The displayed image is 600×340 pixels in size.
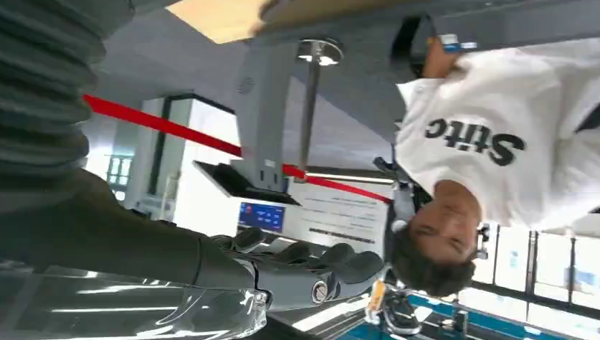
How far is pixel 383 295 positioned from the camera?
195.1cm

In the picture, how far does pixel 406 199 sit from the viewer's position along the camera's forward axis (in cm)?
171.2

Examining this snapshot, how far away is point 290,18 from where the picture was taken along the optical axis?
434mm

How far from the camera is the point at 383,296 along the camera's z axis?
1.955m
